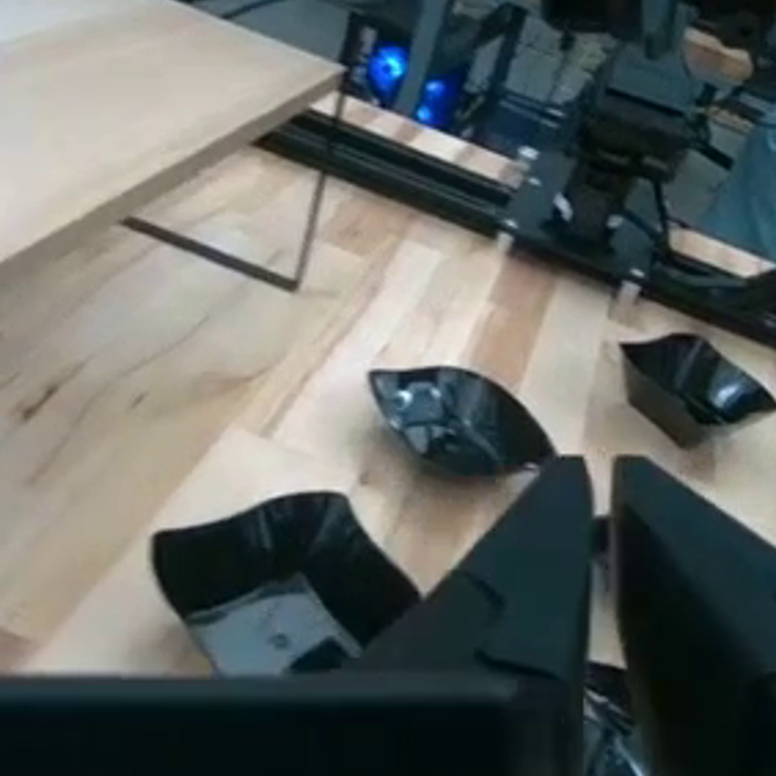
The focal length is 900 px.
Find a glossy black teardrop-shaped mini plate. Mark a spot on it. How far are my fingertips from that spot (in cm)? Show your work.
Where the fingertips would meet: pixel (605, 503), depth ≈ 11.0 cm
Glossy black teardrop-shaped mini plate: pixel (466, 425), depth ≈ 49.1 cm
Forward = object depth - fingertip depth = 49.1 - 11.0 = 38.1 cm
Right of the fingertips ≈ -4.1 cm
Down from the fingertips ≈ 2.4 cm
Distance = √(forward² + right² + down²) = √(38.1² + (-4.1)² + 2.4²) = 38.4 cm
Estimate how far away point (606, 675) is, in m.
0.37
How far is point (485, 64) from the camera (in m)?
2.91
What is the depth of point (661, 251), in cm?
75.7
